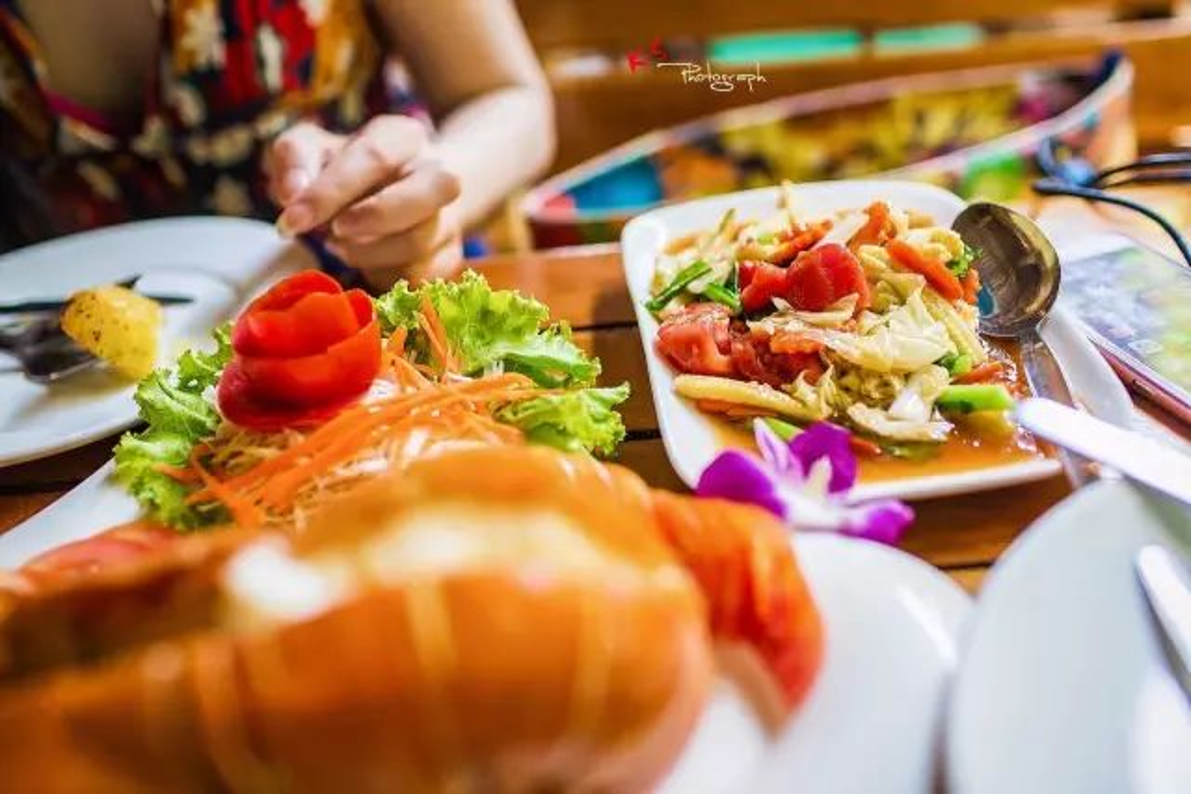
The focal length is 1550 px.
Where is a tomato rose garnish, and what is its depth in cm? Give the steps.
Location: (300, 354)
Edges: (229, 419), (365, 294)
Apparent size = √((365 - 229)² + (419 - 294)²) = 185 px
Actual size ≈ 6.9 cm
Depth = focal length · actual size / apparent size = 1550 · 6.9 / 185 = 57.8 cm
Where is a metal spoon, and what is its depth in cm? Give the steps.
Location: (1018, 300)
Edges: (985, 203), (1078, 486)
Apparent size = √((1078 - 985)² + (486 - 203)²) = 298 px
Actual size ≈ 12.4 cm
Depth = focal length · actual size / apparent size = 1550 · 12.4 / 298 = 64.5 cm
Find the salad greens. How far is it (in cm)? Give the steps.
Location: (473, 346)
Edges: (123, 436), (592, 357)
Apparent size = √((592 - 123)² + (436 - 357)²) = 476 px
Actual size ≈ 18.9 cm
Depth = focal length · actual size / apparent size = 1550 · 18.9 / 476 = 61.5 cm
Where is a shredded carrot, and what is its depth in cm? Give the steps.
Location: (361, 434)
Edges: (187, 501), (533, 382)
Apparent size = √((533 - 187)² + (501 - 382)²) = 366 px
Actual size ≈ 13.4 cm
Depth = focal length · actual size / apparent size = 1550 · 13.4 / 366 = 56.7 cm
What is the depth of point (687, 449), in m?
0.58
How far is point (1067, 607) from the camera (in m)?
0.49
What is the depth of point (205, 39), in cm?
84.0
